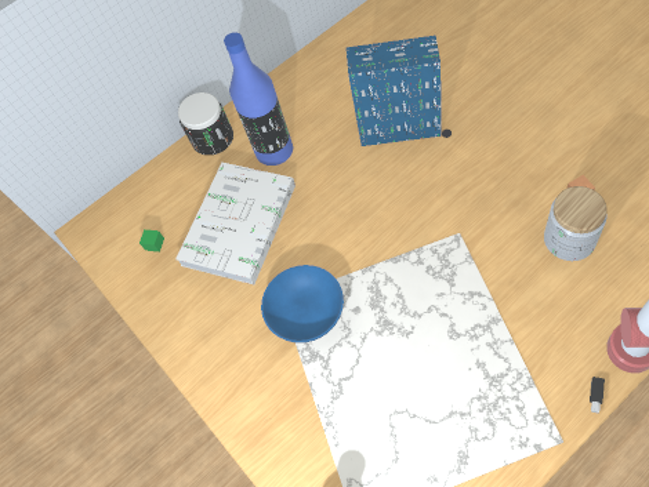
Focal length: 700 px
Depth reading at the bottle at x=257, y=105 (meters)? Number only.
1.20

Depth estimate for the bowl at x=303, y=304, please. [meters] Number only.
1.20

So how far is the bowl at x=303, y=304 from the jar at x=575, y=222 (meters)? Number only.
0.47

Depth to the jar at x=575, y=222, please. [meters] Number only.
1.08

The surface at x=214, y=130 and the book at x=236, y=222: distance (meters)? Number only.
0.19

